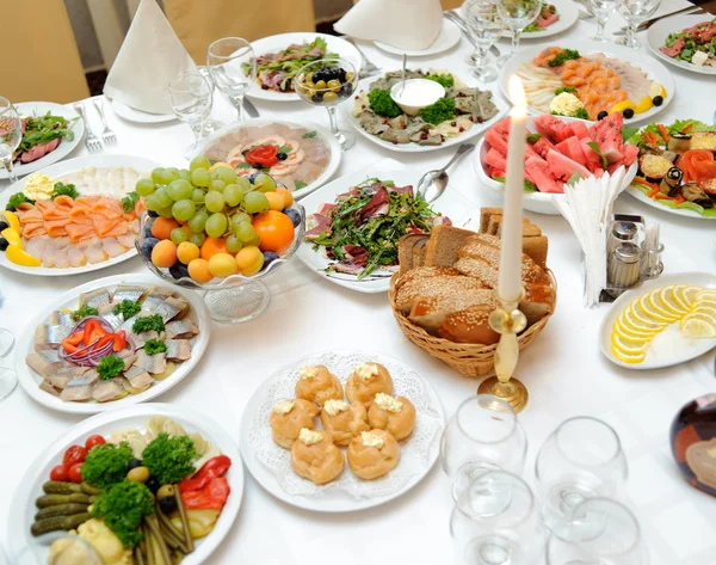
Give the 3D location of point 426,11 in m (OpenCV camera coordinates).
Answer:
(0.21, -0.81, 2.14)

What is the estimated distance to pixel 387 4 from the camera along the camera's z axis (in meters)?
2.07

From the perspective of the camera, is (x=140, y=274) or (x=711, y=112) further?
(x=711, y=112)

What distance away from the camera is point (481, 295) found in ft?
4.21

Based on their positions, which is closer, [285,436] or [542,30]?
[285,436]

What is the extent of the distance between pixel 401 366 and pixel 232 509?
396 millimetres

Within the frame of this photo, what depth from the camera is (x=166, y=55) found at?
204 centimetres

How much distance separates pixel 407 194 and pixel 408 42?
74 cm

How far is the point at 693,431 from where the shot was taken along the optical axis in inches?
42.8

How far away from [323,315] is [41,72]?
183cm

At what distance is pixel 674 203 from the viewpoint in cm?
160

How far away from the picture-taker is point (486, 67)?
2.22m

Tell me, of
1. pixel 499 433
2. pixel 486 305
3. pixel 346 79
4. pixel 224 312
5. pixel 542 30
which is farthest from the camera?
pixel 542 30

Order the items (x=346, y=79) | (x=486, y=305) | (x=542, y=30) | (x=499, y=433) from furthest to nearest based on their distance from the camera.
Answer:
(x=542, y=30), (x=346, y=79), (x=486, y=305), (x=499, y=433)

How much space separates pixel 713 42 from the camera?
2.13 m

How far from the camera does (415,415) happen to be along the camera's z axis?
1229mm

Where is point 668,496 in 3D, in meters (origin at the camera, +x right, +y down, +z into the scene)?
(0.48, 0.33, 1.12)

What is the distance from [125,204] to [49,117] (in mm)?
581

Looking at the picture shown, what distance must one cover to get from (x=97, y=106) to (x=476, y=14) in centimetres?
116

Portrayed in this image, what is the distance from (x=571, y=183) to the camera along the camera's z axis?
5.19ft

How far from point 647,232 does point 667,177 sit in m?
0.25

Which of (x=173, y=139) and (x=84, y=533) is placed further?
(x=173, y=139)

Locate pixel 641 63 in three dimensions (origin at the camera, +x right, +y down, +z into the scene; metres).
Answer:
(0.84, -0.65, 2.13)
